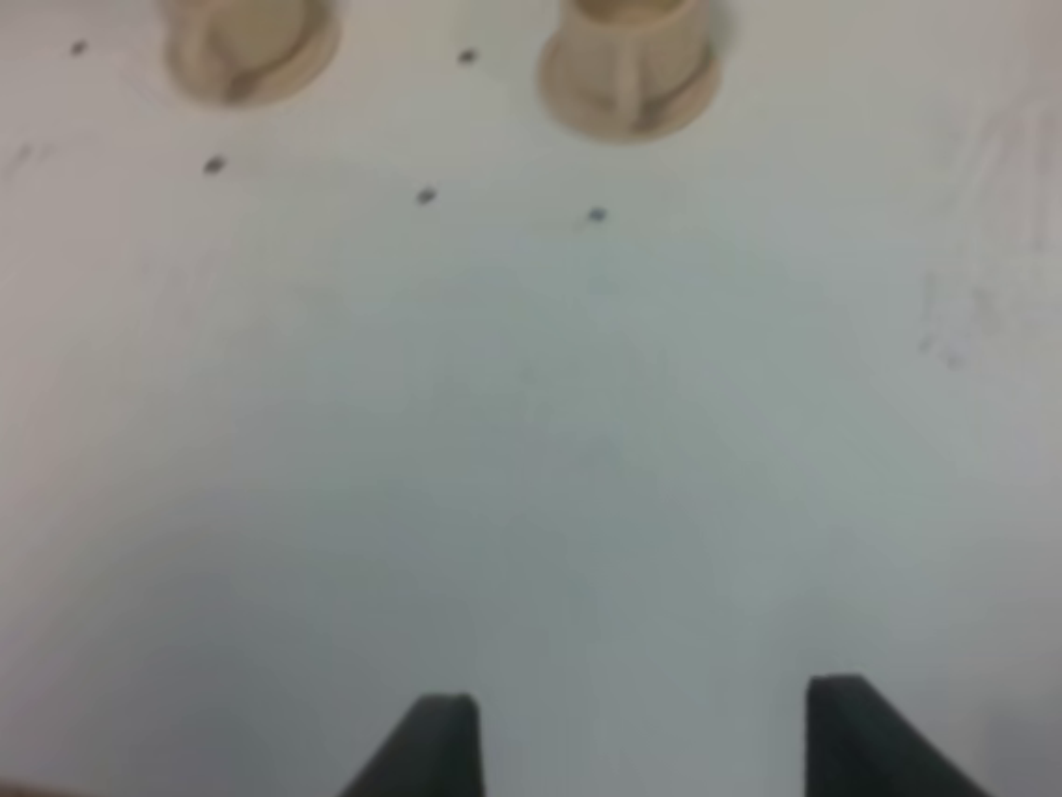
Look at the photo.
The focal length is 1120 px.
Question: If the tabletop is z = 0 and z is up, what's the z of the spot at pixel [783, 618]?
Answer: 0.0 cm

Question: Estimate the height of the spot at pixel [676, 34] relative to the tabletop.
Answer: 3.9 cm

